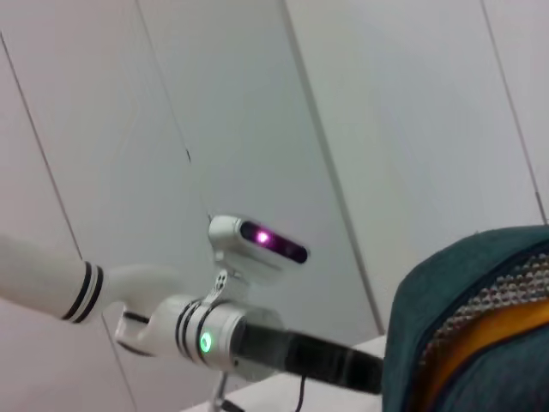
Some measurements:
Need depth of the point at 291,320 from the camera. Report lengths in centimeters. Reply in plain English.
In this image, the depth of the point at 291,320 is roughly 144.3 centimeters.
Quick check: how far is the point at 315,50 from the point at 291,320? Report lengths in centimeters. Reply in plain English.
The straight-line distance between the point at 315,50 and the point at 291,320 is 72.0 centimeters.
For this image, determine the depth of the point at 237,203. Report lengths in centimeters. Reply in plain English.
Relative to the camera, the point at 237,203 sits at a depth of 142.0 centimeters.
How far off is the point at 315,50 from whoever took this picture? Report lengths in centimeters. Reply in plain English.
The estimated depth of the point at 315,50 from the camera is 125.9 centimeters.
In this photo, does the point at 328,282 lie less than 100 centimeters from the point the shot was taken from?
No.
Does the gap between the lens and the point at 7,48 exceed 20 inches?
Yes.
